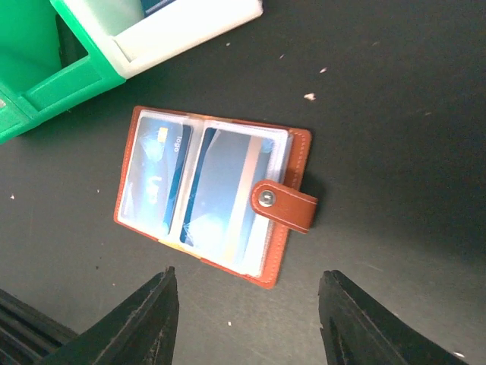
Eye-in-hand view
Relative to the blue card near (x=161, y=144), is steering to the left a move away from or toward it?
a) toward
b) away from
a)
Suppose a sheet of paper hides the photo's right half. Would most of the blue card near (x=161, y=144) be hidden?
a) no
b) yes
a)
